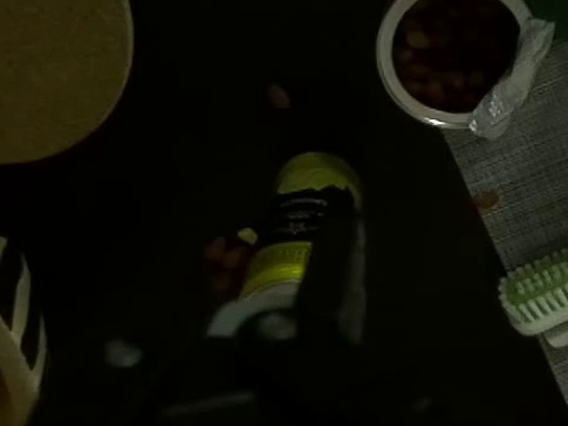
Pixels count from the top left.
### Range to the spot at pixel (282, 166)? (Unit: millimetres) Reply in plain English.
The depth of the spot at pixel (282, 166) is 558 millimetres.

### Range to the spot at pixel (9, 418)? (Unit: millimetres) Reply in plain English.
The depth of the spot at pixel (9, 418) is 546 millimetres.

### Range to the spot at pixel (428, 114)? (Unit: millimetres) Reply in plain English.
The depth of the spot at pixel (428, 114) is 477 millimetres.

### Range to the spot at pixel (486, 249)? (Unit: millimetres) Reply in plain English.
The depth of the spot at pixel (486, 249) is 575 millimetres.

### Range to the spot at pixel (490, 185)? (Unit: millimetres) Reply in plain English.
The depth of the spot at pixel (490, 185) is 553 millimetres.

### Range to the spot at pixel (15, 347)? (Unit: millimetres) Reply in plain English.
The depth of the spot at pixel (15, 347) is 445 millimetres.

